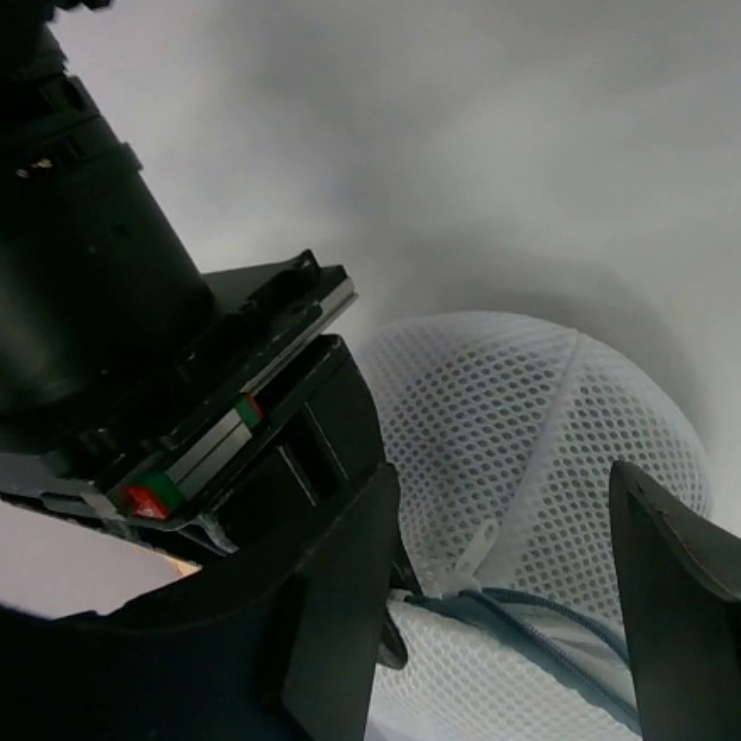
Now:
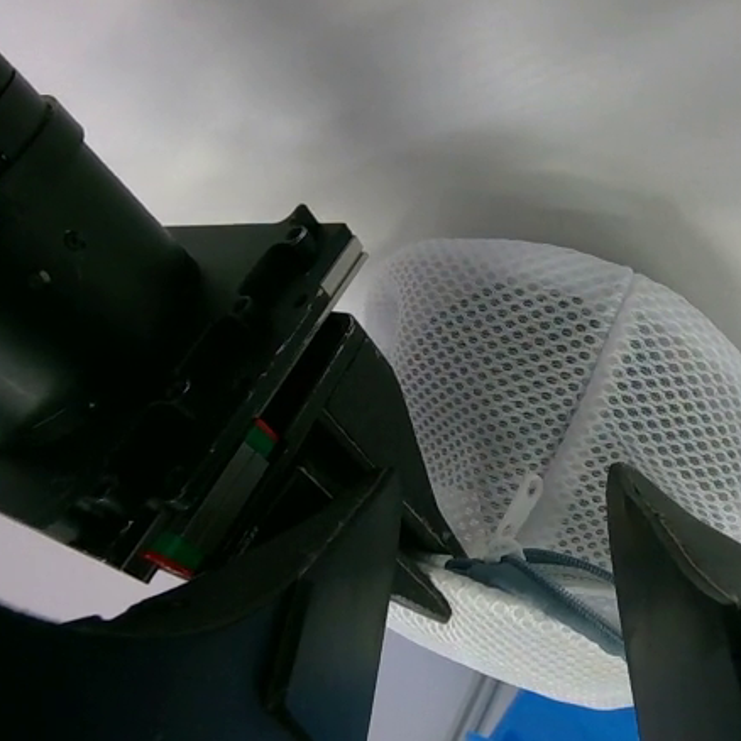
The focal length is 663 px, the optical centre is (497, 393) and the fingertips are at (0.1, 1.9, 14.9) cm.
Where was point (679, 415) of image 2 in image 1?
[621, 452]
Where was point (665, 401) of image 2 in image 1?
[610, 440]
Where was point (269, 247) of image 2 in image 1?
[277, 273]
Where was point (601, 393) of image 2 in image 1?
[556, 433]
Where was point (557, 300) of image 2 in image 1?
[515, 354]
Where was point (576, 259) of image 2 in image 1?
[530, 323]
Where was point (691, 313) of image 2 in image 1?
[629, 367]
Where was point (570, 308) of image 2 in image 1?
[528, 361]
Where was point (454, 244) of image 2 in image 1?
[429, 320]
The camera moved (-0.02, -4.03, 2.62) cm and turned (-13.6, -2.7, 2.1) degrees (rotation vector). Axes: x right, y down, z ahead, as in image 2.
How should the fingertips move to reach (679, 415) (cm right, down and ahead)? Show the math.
In image 1: (621, 452)
Lens distortion: small
With the camera's turn undone = (621, 452) rotated by (13.6, 2.7, -2.1) degrees = (654, 288)
Disparity in y = 288 − 415 = -127 px
Pixels from centre = 288 − 393 = -105 px
Depth = (focal length × move down − pixels from centre × move ahead) ÷ disparity = (663 × (-4.03) − (-105) × 2.62) ÷ (-127) = (-2671.89 − (-275.1)) ÷ (-127) = -2396.79 ÷ (-127) = 18.9 cm
Right of the camera = (x − centre x) × depth ÷ focal length = (679 − 497) × 18.9 ÷ 663 = 5.2 cm
Down from the camera = (y − centre y) × depth ÷ focal length = (415 − 393) × 18.9 ÷ 663 = 0.6 cm
From the fingertips = (right, down, depth) − fingertips = (5.2, 0.6, 18.9) − (0.1, 1.9, 14.9) = (5.1, -1.3, 4.0) cm
Between the fingers? no
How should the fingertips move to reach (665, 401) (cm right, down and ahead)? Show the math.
In image 1: (610, 440)
Lens distortion: small
With the camera's turn undone = (610, 440) rotated by (13.6, 2.7, -2.1) degrees = (643, 276)
Disparity in y = 276 − 401 = -125 px
Pixels from centre = 276 − 393 = -117 px
Depth = (focal length × move down − pixels from centre × move ahead) ÷ disparity = (663 × (-4.03) − (-117) × 2.62) ÷ (-125) = (-2671.89 − (-306.54)) ÷ (-125) = -2365.35 ÷ (-125) = 18.9 cm
Right of the camera = (x − centre x) × depth ÷ focal length = (665 − 497) × 18.9 ÷ 663 = 4.8 cm
Down from the camera = (y − centre y) × depth ÷ focal length = (401 − 393) × 18.9 ÷ 663 = 0.2 cm
From the fingertips = (right, down, depth) − fingertips = (4.8, 0.2, 18.9) − (0.1, 1.9, 14.9) = (4.7, -1.7, 4.0) cm
Between the fingers? no
